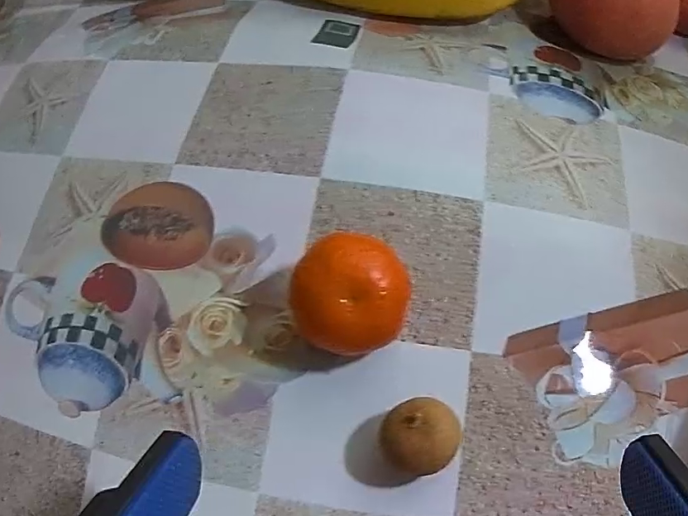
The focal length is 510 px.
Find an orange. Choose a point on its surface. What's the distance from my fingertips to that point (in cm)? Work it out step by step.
Where the fingertips would meet: at (405, 418), depth ≈ 13.1 cm
Orange: at (349, 291), depth ≈ 15.3 cm
Ahead = object depth - fingertip depth = 15.3 - 13.1 = 2.2 cm
Right of the fingertips ≈ -1.7 cm
Down from the fingertips ≈ -3.3 cm
Straight-line distance = √(ahead² + right² + down²) = √(2.2² + (-1.7)² + (-3.3)²) = 4.3 cm
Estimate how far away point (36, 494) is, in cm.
14.5
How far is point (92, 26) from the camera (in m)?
0.236
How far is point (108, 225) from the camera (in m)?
0.190
